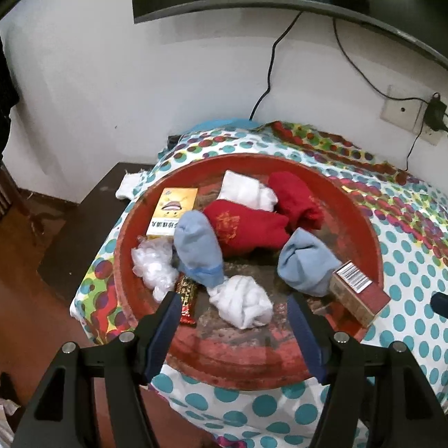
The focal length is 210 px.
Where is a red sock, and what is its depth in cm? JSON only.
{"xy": [244, 229], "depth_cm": 22.0}
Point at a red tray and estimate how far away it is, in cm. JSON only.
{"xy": [221, 355], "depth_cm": 18.9}
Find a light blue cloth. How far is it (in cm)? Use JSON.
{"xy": [307, 265], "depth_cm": 18.7}
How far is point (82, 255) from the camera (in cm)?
42.9
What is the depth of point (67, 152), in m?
0.70
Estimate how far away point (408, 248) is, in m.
0.26
